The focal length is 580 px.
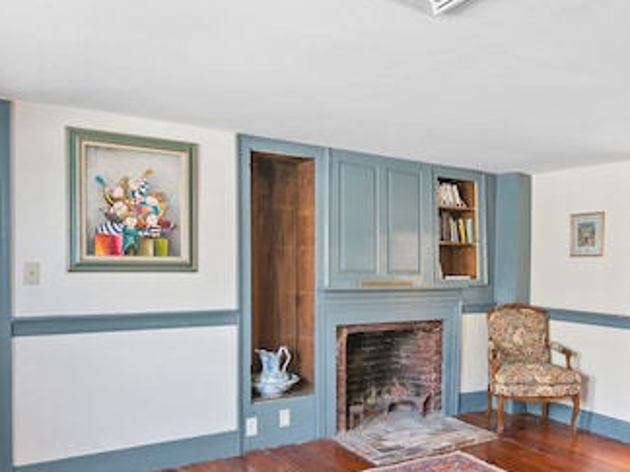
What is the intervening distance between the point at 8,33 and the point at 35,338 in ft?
5.73

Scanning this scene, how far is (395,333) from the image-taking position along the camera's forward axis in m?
5.13

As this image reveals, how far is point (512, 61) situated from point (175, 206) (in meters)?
2.34

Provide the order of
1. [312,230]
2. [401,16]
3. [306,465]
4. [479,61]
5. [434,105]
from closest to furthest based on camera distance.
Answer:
[401,16] → [479,61] → [434,105] → [306,465] → [312,230]

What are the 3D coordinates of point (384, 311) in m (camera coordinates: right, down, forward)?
(0.57, 0.61, 4.60)

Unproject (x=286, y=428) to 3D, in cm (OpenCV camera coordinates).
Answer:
(-19, 140, 421)

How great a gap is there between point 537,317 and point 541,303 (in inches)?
8.3

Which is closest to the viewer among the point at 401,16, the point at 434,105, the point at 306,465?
the point at 401,16

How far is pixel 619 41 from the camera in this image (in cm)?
211

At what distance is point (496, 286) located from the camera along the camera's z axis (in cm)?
511

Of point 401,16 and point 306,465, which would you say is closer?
point 401,16

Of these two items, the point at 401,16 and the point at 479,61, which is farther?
the point at 479,61

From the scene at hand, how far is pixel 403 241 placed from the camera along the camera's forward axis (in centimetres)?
470

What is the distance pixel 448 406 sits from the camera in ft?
15.8

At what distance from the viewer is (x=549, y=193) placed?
4.94 m

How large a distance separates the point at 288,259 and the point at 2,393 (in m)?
2.09

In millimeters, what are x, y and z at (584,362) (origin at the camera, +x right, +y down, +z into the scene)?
(2247, 1050, 4484)

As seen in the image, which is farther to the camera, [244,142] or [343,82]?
[244,142]

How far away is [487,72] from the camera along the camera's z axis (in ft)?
8.40

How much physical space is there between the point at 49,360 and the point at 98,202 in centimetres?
95

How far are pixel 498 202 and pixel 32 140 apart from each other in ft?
11.7

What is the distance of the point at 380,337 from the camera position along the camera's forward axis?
509 centimetres

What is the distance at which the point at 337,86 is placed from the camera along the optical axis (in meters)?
2.91
